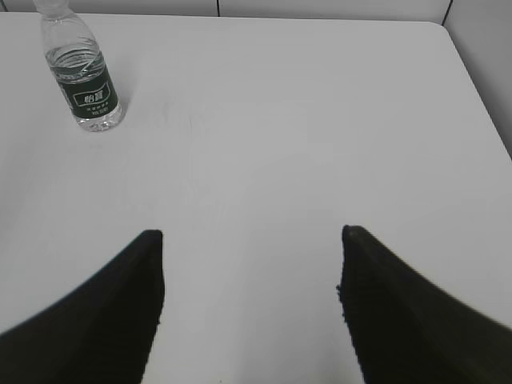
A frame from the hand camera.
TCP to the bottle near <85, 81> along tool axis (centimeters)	34.4
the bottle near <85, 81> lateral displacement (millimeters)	left by 179
